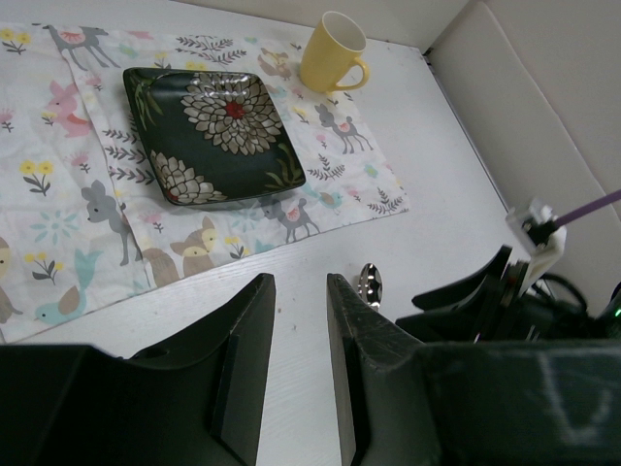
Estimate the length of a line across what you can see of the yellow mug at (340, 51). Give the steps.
Physical size: about 9.0 cm
Edge pixels: (305, 51), (362, 51)
Size in the image = 362 - 305 = 57 px
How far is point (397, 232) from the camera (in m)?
0.591
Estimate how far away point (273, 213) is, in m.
0.489
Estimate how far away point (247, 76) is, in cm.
53.6
